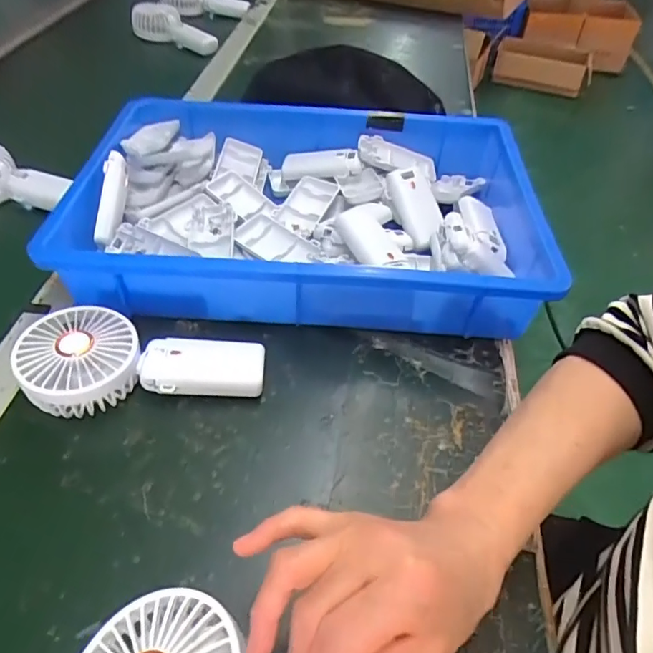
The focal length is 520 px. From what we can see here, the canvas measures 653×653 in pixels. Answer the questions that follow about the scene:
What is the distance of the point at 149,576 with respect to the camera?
1.052 ft

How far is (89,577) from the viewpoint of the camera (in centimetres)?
32.0

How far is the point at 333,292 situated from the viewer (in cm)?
42.1

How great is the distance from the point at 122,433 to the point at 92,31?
3.063ft

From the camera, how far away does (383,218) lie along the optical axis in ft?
1.799

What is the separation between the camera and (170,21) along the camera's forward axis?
1037 millimetres

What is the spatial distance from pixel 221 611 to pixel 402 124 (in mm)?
536

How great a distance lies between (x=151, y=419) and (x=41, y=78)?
93.4 cm

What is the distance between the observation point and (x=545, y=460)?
29.7 cm

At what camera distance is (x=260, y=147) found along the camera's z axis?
647mm

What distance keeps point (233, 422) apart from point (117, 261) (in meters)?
0.157

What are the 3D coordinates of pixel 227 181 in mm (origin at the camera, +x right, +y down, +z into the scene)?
(-108, -157, 565)

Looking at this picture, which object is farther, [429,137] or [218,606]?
[429,137]

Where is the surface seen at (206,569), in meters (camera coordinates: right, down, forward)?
(-0.076, 0.153, 0.328)

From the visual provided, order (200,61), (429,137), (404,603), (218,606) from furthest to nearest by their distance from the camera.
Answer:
(200,61)
(429,137)
(218,606)
(404,603)

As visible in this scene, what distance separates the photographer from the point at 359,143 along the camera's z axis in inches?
23.73

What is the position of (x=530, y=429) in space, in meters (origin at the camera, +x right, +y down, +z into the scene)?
(0.121, 0.061, 0.309)

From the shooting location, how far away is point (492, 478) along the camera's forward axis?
0.292 m

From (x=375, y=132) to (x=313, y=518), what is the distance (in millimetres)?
480

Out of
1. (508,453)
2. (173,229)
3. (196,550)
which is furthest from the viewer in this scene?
(173,229)

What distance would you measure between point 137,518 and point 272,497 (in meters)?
0.091

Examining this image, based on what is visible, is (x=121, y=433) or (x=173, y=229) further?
(x=173, y=229)

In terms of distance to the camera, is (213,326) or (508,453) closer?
(508,453)
